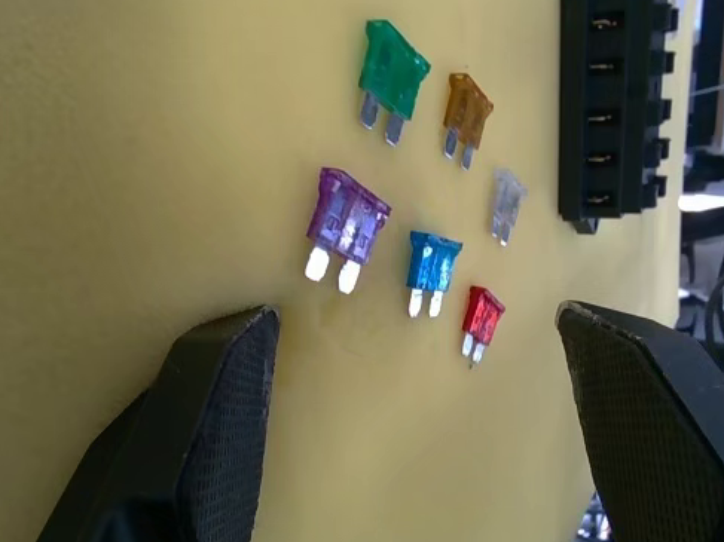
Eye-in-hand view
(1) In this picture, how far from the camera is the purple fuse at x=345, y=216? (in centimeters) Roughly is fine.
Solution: 11 cm.
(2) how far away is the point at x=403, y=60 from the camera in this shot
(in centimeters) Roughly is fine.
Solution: 12 cm.
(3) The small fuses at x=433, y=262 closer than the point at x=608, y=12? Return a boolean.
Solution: True
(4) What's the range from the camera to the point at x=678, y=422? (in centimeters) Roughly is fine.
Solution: 6 cm.
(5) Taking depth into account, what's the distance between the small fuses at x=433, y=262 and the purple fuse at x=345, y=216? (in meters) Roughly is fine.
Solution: 0.04 m.
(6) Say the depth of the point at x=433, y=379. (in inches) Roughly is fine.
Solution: 6 in.
